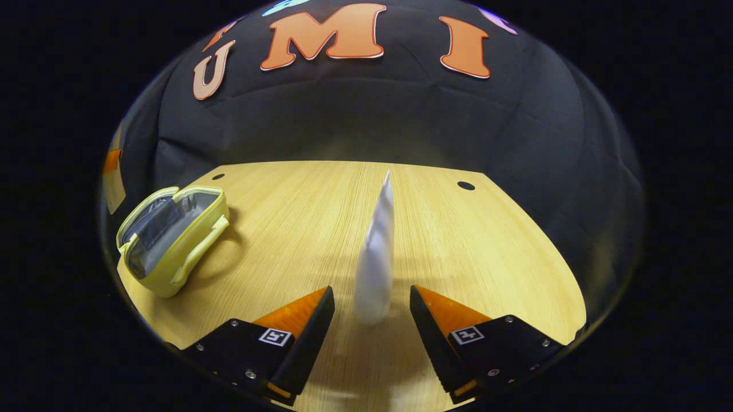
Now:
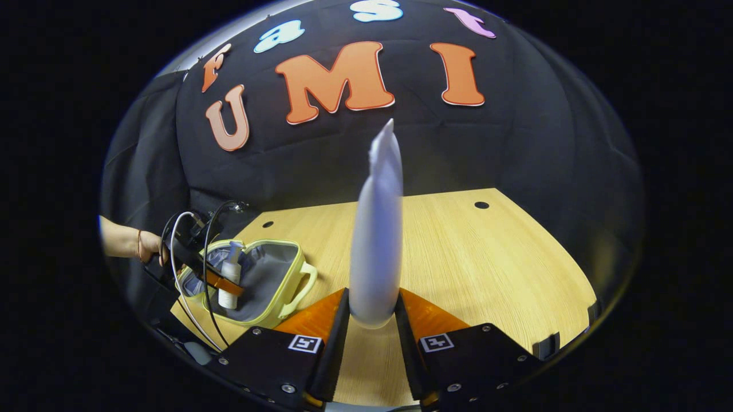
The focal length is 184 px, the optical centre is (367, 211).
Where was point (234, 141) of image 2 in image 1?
[207, 90]
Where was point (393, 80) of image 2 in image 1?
[387, 36]
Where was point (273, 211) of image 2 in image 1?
[230, 164]
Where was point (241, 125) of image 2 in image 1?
[217, 74]
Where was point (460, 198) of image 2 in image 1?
[441, 174]
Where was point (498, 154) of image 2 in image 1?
[494, 135]
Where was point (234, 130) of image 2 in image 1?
[210, 79]
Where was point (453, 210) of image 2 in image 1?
[430, 184]
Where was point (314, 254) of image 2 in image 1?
[245, 211]
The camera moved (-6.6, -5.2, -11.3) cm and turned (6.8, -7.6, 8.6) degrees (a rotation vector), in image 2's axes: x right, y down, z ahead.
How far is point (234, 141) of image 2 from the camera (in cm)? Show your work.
In image 1: (207, 90)
Lens distortion: too large to triangulate
Estimated depth ≈ 55.4 cm
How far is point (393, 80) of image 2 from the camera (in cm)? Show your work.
In image 1: (387, 36)
Lens distortion: too large to triangulate
Estimated depth ≈ 42.6 cm
